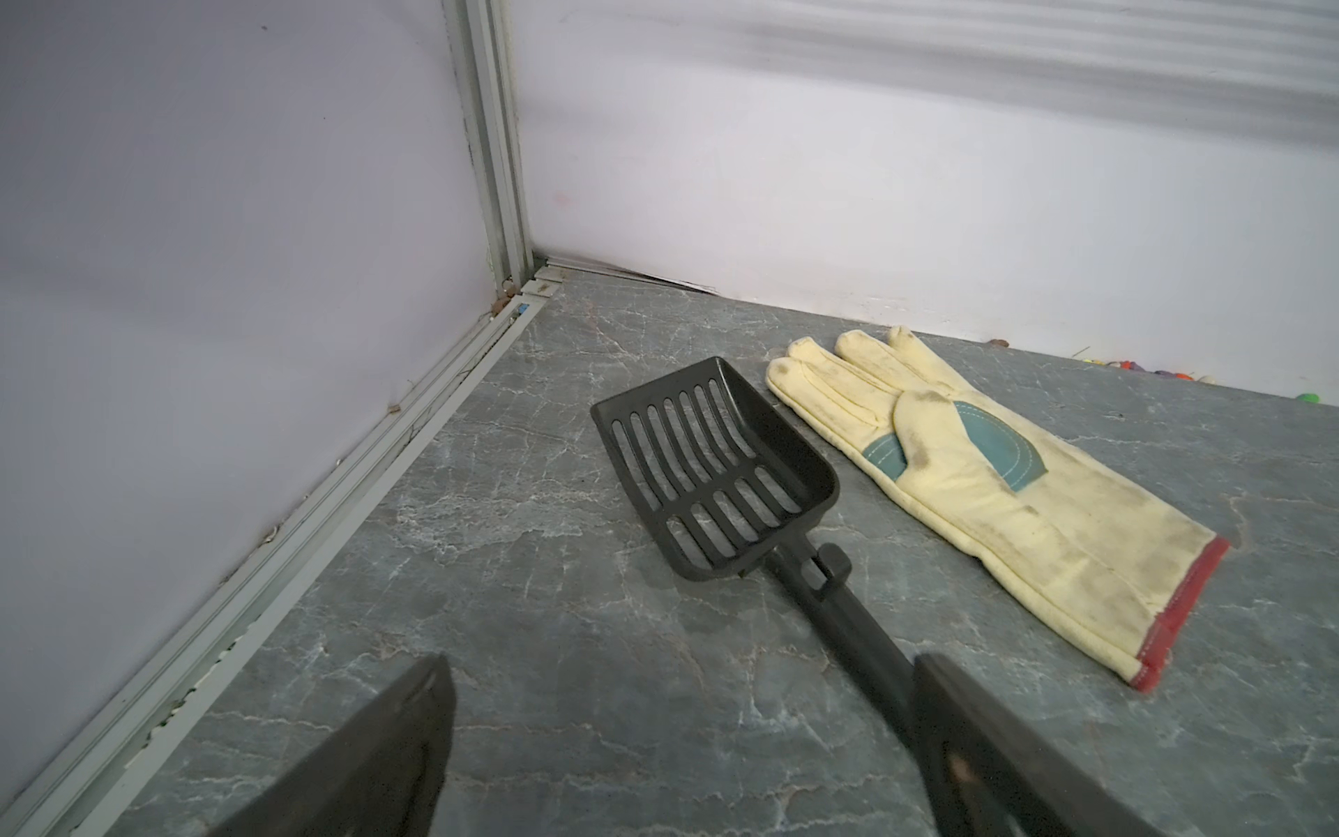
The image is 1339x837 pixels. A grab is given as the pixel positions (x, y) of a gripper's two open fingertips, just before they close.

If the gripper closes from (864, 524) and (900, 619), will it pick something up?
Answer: No

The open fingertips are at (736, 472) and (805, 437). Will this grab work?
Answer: Yes

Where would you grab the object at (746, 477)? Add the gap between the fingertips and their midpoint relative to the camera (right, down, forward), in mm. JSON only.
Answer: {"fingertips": [[757, 515], [764, 632]], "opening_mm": 59, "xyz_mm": [41, 71, 228]}

